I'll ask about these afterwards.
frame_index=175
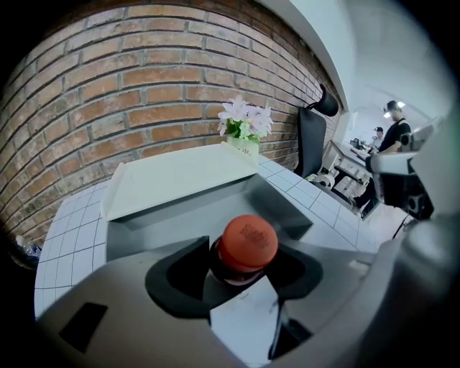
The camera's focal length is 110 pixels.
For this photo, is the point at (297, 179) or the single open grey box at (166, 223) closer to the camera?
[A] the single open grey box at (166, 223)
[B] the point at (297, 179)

A

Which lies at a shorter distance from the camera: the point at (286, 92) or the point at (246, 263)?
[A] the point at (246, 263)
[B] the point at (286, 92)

A

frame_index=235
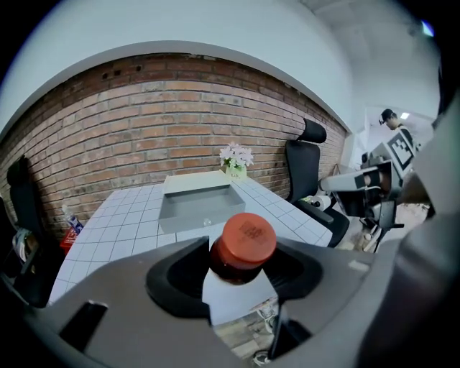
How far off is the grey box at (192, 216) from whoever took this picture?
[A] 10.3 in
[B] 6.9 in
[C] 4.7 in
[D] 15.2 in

A

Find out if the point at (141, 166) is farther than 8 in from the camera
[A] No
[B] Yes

B

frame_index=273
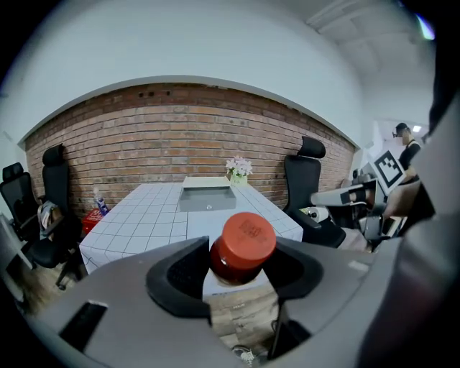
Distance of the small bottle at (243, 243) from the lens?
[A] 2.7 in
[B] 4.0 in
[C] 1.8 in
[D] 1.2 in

A

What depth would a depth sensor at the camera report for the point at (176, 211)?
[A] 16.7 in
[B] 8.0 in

A

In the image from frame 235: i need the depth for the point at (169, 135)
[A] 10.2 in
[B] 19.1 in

B

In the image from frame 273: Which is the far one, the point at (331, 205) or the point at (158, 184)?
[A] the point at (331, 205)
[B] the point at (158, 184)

B

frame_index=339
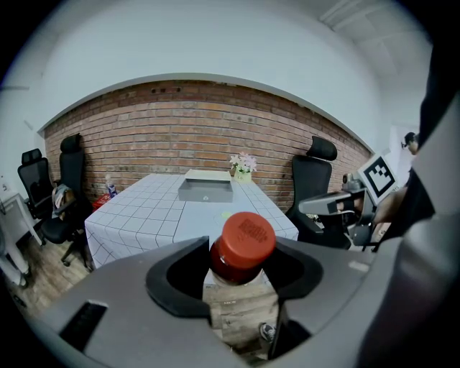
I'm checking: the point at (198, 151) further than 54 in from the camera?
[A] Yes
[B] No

B

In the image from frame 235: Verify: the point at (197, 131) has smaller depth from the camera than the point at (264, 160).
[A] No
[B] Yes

B

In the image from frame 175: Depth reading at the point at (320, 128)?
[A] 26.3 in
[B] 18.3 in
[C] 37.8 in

A

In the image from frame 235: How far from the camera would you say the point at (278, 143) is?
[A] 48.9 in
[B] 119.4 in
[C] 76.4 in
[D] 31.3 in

D

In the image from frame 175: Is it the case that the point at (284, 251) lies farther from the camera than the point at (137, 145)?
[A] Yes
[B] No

B

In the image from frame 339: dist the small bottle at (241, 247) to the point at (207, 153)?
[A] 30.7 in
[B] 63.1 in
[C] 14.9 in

A

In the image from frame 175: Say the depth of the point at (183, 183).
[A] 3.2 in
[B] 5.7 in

B

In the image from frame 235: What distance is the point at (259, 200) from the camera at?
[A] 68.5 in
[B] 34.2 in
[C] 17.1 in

C

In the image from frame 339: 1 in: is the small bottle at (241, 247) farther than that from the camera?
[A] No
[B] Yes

B

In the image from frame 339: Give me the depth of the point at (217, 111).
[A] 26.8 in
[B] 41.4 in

A

